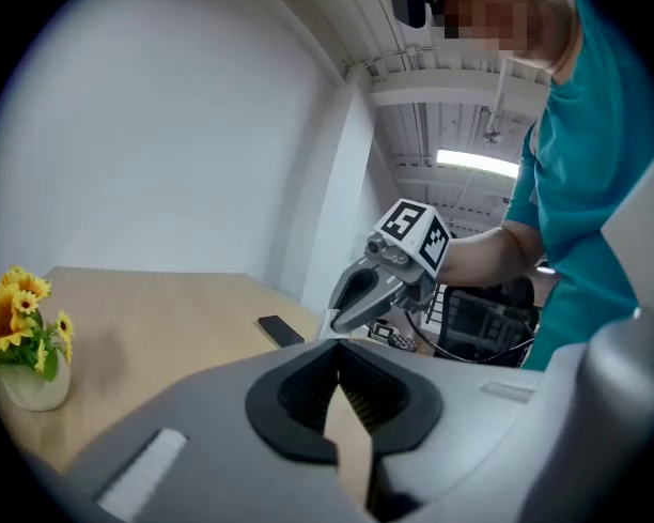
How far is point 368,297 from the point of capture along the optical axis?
0.603 feet

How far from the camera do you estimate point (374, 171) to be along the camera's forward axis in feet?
7.511

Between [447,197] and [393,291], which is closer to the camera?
[393,291]

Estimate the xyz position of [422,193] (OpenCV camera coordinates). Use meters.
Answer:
(2.513, -1.816, 3.694)

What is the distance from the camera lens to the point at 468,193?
2858 millimetres

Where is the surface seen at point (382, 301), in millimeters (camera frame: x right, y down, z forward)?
(62, 45, 175)

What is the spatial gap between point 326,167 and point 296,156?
0.236m

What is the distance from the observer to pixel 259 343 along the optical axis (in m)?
0.365

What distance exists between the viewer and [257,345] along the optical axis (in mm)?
354

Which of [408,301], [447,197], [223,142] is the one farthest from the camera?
[447,197]

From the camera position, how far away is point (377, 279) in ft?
0.639

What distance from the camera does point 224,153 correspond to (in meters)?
0.678

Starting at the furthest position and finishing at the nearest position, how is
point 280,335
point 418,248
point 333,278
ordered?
point 333,278, point 280,335, point 418,248

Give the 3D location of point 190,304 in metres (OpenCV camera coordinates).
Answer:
(-0.442, 0.138, 0.426)

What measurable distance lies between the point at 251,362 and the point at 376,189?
2857 millimetres

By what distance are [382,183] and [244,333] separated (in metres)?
3.006

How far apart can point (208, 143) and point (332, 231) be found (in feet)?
3.231

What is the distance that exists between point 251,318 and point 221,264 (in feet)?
1.770

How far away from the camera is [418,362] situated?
67 mm

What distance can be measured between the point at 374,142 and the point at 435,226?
2399 mm

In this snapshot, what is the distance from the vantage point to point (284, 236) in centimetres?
118.3

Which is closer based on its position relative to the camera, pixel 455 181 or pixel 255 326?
pixel 255 326

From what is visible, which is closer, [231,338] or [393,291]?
[393,291]
